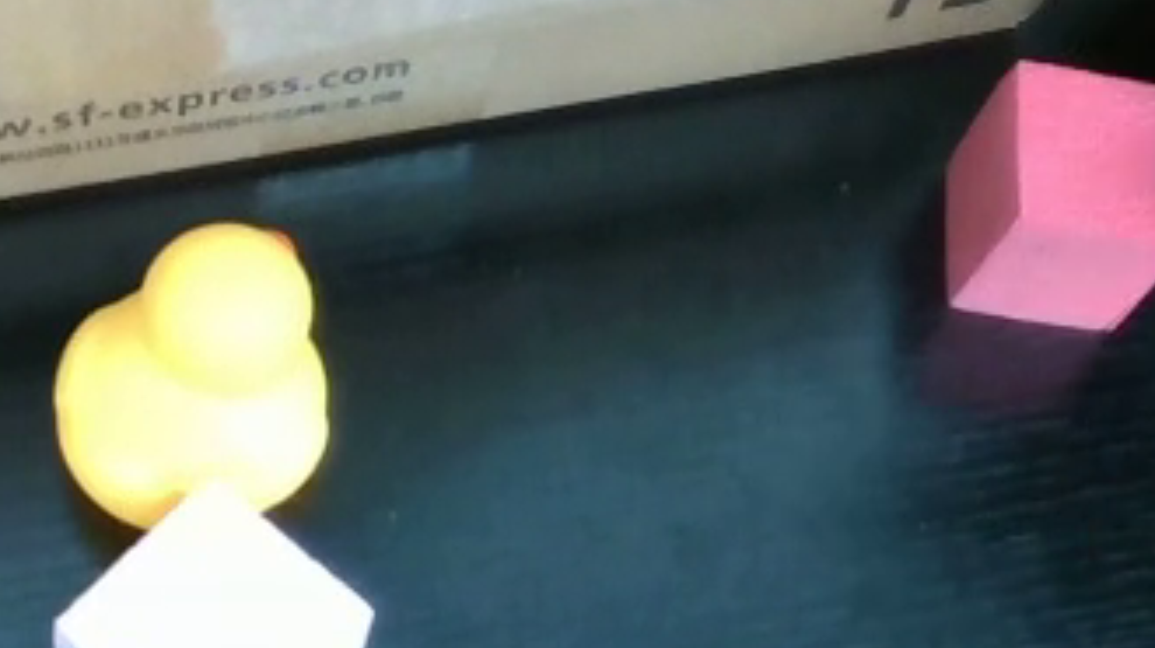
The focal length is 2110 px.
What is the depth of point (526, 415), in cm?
41.1
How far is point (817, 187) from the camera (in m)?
0.45
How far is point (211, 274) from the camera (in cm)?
36.1
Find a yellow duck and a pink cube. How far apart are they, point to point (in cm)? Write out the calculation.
Yellow duck: pixel (187, 387), depth: about 36.6 cm
Pink cube: pixel (1069, 176), depth: about 42.4 cm
Offset in the image plane: about 17.1 cm
Depth offset = 42.4 - 36.6 = 5.8 cm
Total distance = sqrt(offset in the image plane^2 + depth offset^2) = sqrt(17.1^2 + 5.8^2) = 18.1 cm
